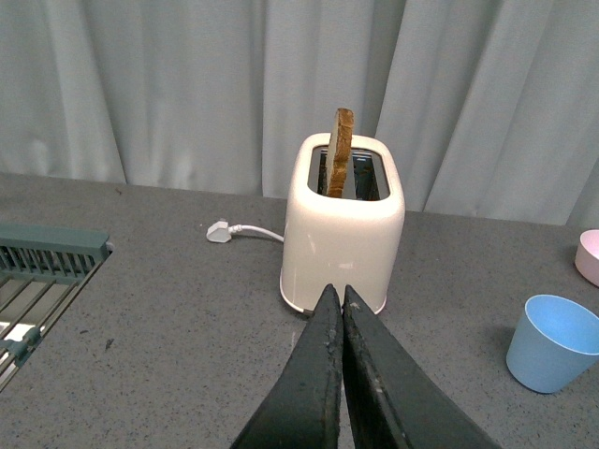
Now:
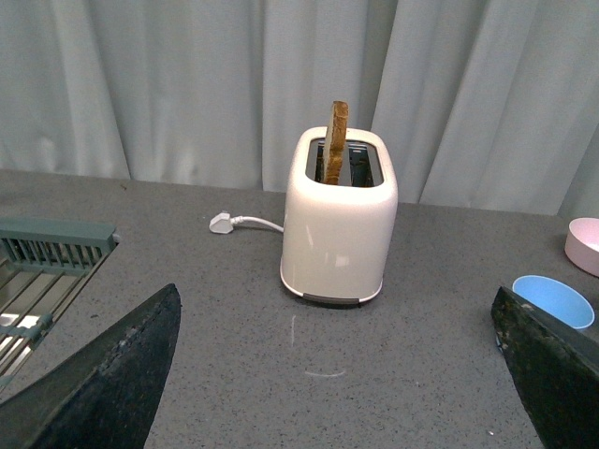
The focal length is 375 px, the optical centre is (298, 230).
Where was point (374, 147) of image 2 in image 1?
[380, 155]
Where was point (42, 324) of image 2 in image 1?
[29, 339]
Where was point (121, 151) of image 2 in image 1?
[116, 154]
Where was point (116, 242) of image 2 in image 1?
[109, 251]
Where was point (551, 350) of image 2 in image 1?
on the gripper
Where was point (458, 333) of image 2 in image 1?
[465, 353]
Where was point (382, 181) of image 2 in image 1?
[388, 194]
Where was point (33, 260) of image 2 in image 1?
[23, 268]
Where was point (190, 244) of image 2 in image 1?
[186, 254]
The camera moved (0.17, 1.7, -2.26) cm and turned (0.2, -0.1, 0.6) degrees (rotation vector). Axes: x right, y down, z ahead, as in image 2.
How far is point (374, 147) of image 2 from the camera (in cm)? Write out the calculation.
Same point in image 1: (380, 155)
Lens distortion: small
Corrected for the turn = (380, 155) rotated by (-0.2, 0.1, -0.6) degrees = (380, 155)
Parallax in y = 155 - 147 = 8 px, too small to triangulate
Depth by eye ≈ 51.6 cm
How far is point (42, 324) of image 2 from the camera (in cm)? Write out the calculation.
Same point in image 1: (29, 339)
Lens distortion: small
Corrected for the turn = (29, 339) rotated by (-0.2, 0.1, -0.6) degrees = (31, 343)
Parallax in y = 343 - 324 = 19 px
Pixels from centre = 343 - 230 = 113 px
Depth = (focal length × move down - pixels from centre × move ahead) / parallax = (375 × 1.7 - 113 × (-2.26)) / 19 = (637.5 - (-255.38)) / 19 = 892.88 / 19 = 47.0 cm
